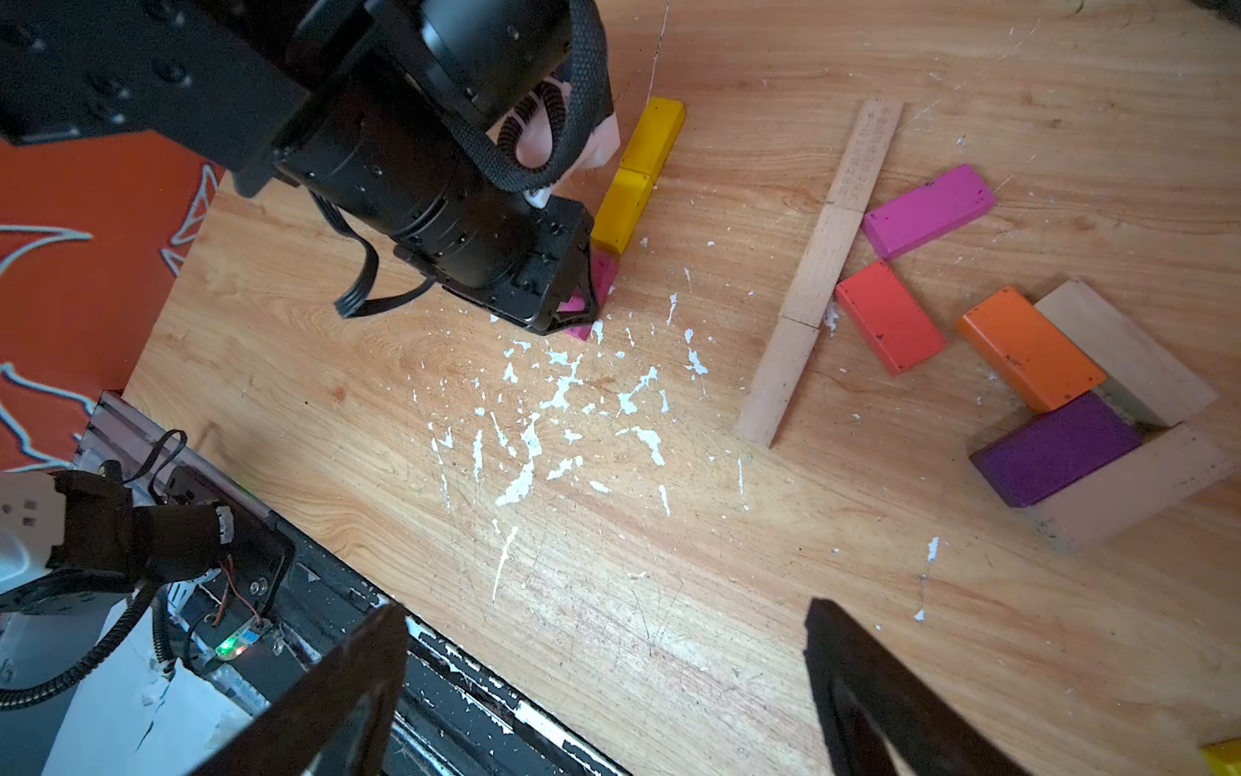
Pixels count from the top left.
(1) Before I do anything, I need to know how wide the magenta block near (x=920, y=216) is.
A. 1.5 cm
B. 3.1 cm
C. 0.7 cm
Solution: B
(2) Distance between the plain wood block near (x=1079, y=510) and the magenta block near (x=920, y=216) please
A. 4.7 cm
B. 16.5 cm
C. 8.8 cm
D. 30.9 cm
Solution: B
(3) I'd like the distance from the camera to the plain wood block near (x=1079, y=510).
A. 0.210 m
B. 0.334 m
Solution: A
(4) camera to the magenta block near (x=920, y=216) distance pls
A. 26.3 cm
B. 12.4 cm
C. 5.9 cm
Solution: A
